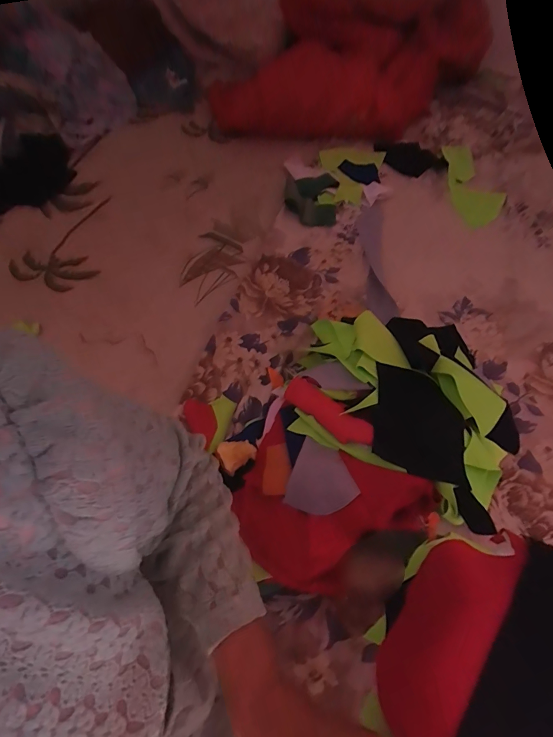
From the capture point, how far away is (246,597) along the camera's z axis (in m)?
0.27

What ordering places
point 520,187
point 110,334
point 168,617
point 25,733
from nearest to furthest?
point 25,733
point 168,617
point 110,334
point 520,187

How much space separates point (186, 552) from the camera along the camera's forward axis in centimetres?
28.8

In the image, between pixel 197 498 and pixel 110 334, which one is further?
pixel 110 334

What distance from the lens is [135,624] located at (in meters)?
0.22

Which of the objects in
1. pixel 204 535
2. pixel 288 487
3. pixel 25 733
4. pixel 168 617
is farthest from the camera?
pixel 288 487

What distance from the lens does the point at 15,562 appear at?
157 millimetres

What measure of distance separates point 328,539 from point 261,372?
292mm

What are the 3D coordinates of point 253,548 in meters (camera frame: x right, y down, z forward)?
(-0.030, 0.233, 0.480)

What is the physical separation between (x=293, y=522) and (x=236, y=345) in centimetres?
32.6

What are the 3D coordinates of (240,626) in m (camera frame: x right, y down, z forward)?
(-0.025, 0.176, 0.253)

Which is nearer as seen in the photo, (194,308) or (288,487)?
(288,487)

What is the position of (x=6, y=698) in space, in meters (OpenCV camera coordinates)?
(-0.112, 0.136, 0.154)

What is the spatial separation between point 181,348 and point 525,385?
0.61 metres

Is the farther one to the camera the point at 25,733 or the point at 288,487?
the point at 288,487

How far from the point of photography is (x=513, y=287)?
2.496ft

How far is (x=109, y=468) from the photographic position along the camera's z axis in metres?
0.17

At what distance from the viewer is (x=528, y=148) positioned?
952 mm

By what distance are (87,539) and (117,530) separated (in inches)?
0.52

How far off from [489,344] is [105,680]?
73.0 centimetres

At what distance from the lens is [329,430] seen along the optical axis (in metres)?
0.54

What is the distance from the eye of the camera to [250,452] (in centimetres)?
56.3

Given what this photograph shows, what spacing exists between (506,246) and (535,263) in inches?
2.69
